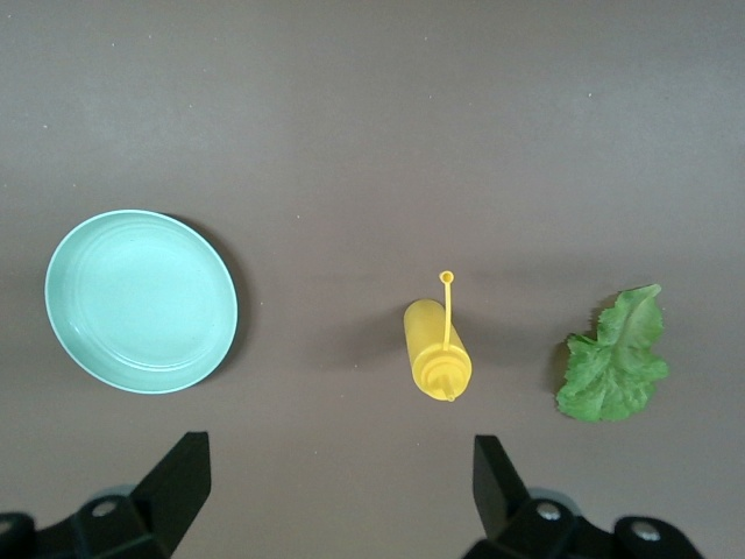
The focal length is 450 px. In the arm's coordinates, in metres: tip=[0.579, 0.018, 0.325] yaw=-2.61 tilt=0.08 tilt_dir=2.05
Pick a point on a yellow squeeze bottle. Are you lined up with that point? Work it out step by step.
Yellow squeeze bottle: pixel (440, 361)
Where the gripper would land: (363, 279)
Error right in the picture ≈ 0.062 m
Error up in the picture ≈ -0.038 m
Picture right, in the arm's axes = (cos(yaw), sin(yaw)) = (cos(-2.61), sin(-2.61)) = (-0.862, -0.507)
Picture up, in the arm's axes = (-sin(yaw), cos(yaw)) = (0.507, -0.862)
Move = error right × picture right + error up × picture up = 0.062 × (-0.862, -0.507) + (-0.038) × (0.507, -0.862) = (-0.073, 0.001) m
Goal = tip + move = (0.579, 0.018) + (-0.073, 0.001) = (0.506, 0.019) m
Distance to move = √((-0.073)² + 0.001²) = 0.073 m
Lined up (within 0.02 m)? 0.073 ≥ 0.02, so no
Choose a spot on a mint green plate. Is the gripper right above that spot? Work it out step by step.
Mint green plate: pixel (141, 291)
Where the gripper would land: (363, 279)
Error right in the picture ≈ -0.239 m
Error up in the picture ≈ -0.010 m
Picture right, in the arm's axes = (cos(yaw), sin(yaw)) = (cos(-2.61), sin(-2.61)) = (-0.862, -0.507)
Picture up, in the arm's axes = (-sin(yaw), cos(yaw)) = (0.507, -0.862)
Move = error right × picture right + error up × picture up = -0.239 × (-0.862, -0.507) + (-0.010) × (0.507, -0.862) = (0.201, 0.130) m
Goal = tip + move = (0.579, 0.018) + (0.201, 0.130) = (0.780, 0.148) m
Distance to move = √(0.201² + 0.130²) = 0.239 m
Lined up (within 0.02 m)? 0.239 ≥ 0.02, so no
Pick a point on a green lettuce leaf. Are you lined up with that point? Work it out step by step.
Green lettuce leaf: pixel (614, 369)
Where the gripper would land: (363, 279)
Error right in the picture ≈ 0.280 m
Error up in the picture ≈ -0.106 m
Picture right, in the arm's axes = (cos(yaw), sin(yaw)) = (cos(-2.61), sin(-2.61)) = (-0.862, -0.507)
Picture up, in the arm's axes = (-sin(yaw), cos(yaw)) = (0.507, -0.862)
Move = error right × picture right + error up × picture up = 0.280 × (-0.862, -0.507) + (-0.106) × (0.507, -0.862) = (-0.295, -0.051) m
Goal = tip + move = (0.579, 0.018) + (-0.295, -0.051) = (0.284, -0.033) m
Distance to move = √((-0.295)² + (-0.051)²) = 0.299 m
Lined up (within 0.02 m)? 0.299 ≥ 0.02, so no
